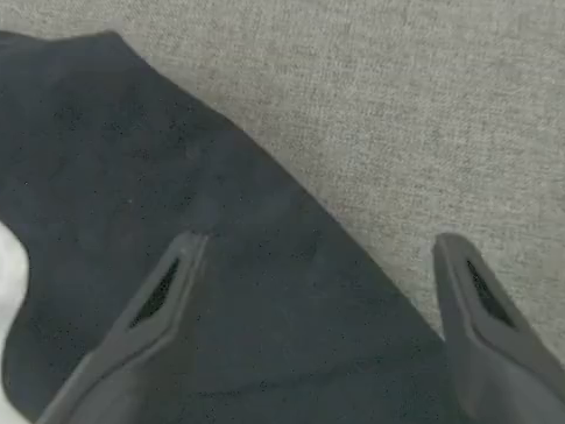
How far off is pixel 292,220 from whoever took this picture? Round it.
15 cm.
please estimate depth for pixel 405,310
Round it.
15 cm.
Given 40 cm, is pixel 235,26 nearer the camera than that?
Yes.
